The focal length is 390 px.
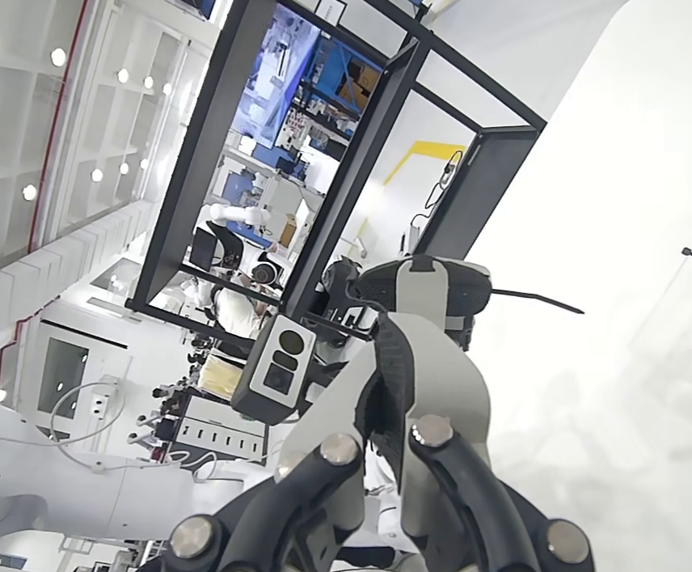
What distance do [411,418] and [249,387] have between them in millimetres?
165

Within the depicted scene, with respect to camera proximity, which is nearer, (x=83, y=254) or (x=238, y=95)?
(x=238, y=95)

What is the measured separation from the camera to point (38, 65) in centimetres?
346.6

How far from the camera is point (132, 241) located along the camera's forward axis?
512.9cm

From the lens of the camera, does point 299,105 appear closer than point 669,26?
No

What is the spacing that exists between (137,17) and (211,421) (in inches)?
169.23

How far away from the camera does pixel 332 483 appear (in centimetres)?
7.6

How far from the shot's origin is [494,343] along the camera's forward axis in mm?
449

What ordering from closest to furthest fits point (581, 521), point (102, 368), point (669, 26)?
point (581, 521) < point (669, 26) < point (102, 368)

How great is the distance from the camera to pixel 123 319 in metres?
4.179

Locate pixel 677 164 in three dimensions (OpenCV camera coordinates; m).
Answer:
(0.290, -0.109, 0.306)

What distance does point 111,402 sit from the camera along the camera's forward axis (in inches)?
160.18

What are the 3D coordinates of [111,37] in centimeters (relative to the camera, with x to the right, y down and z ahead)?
(-232.2, -245.7, 409.6)

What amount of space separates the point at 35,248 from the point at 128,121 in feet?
5.551

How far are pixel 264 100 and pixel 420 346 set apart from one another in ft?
9.480

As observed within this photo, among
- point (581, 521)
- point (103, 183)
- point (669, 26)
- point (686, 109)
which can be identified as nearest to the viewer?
point (581, 521)

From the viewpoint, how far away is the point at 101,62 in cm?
396.0

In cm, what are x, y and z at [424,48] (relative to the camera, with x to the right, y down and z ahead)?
(14.6, -44.8, 73.2)

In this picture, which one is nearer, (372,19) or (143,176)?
(372,19)

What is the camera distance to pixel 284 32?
7.677 ft

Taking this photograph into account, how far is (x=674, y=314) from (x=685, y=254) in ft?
0.154

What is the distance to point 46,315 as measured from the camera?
4.036 meters

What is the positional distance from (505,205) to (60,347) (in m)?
4.821
